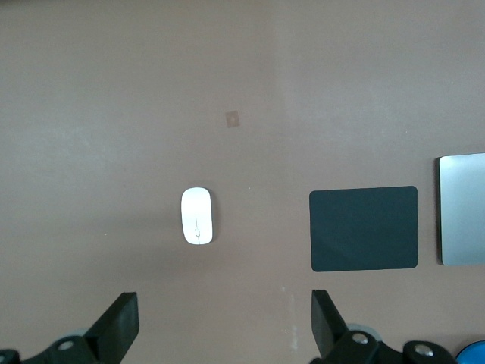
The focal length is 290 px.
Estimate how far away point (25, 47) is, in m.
0.57
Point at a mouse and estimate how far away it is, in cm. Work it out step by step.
Location: (195, 197)
Endpoints: (195, 187), (198, 244)
Apparent size = sqrt((198 - 195)**2 + (244 - 187)**2) = 57 px
True size ~ 11.2 cm
Depth = focal length * true size / apparent size = 290 * 11.2 / 57 = 57.0 cm
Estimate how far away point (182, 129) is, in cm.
57.1
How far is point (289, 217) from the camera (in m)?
0.58
